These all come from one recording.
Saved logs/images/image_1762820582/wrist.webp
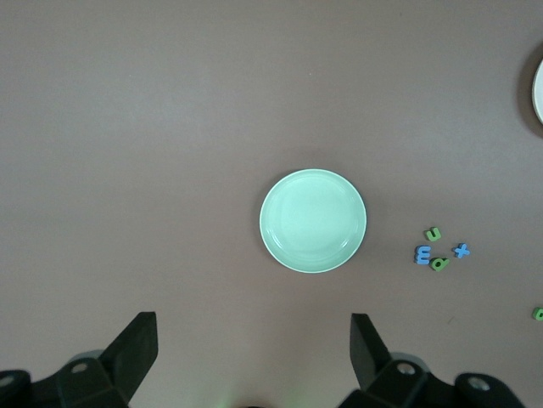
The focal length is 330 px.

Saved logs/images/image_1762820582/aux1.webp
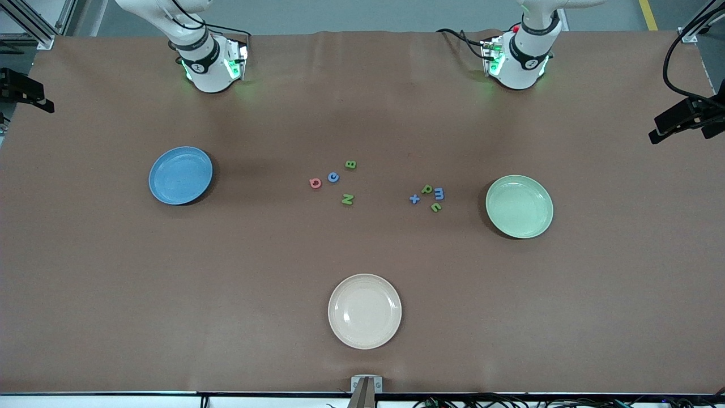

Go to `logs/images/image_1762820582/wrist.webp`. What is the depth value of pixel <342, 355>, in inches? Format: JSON {"answer_in": 27.4}
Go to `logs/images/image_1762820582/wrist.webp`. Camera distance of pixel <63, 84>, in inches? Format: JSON {"answer_in": 23.8}
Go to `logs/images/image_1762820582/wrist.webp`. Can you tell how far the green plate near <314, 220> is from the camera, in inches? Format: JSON {"answer_in": 25.2}
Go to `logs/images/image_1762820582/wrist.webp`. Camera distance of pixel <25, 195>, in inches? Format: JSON {"answer_in": 25.2}
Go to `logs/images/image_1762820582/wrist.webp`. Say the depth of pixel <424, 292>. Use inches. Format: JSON {"answer_in": 26.4}
